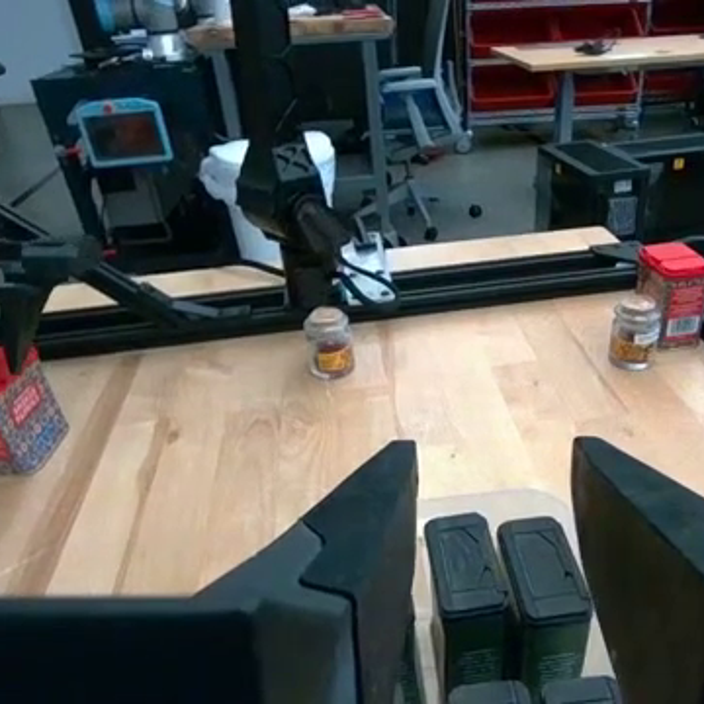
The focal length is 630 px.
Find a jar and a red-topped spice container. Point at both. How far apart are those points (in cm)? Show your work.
Jar: at (634, 329), depth ≈ 54.8 cm
Red-topped spice container: at (0, 403), depth ≈ 44.7 cm
Gap across the image ≈ 48.8 cm
Depth gap = 54.8 − 44.7 = 10.1 cm
Total distance = √(gap across the image² + depth gap²) = √(48.8² + 10.1²) = 49.8 cm
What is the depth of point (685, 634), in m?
0.07
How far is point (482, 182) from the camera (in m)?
3.71
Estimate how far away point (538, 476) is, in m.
0.46
